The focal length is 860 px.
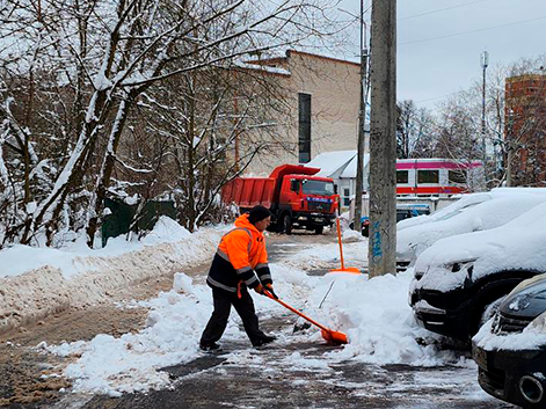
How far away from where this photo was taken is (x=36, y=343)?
30.4 feet

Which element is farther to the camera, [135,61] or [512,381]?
[135,61]

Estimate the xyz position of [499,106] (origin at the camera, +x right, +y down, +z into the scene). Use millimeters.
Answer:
(17379, -7525, 68028)

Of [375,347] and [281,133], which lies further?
[281,133]

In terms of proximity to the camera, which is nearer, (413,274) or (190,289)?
(413,274)

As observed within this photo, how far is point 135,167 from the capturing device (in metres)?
24.4

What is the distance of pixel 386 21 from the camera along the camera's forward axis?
1246 centimetres

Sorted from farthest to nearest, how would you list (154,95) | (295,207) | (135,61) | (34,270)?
(295,207), (154,95), (135,61), (34,270)

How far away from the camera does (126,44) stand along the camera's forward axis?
15635 millimetres

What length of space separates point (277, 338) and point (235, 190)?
31124 mm

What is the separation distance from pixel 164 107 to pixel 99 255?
485 centimetres

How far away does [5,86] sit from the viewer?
14.1 meters

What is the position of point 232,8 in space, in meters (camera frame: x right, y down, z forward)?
(-0.69, -3.25, 14.54)

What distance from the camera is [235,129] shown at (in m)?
29.1

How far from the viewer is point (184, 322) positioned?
392 inches

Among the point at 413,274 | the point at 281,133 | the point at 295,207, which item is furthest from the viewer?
the point at 281,133

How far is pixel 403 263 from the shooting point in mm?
16320

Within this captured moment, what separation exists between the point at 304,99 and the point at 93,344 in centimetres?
5742

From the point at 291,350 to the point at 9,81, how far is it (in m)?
7.80

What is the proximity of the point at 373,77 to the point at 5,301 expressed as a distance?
234 inches

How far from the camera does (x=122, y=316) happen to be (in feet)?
37.8

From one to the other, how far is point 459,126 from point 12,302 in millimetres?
68966

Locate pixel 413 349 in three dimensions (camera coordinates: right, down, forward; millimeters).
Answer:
(1380, 1431, 8476)
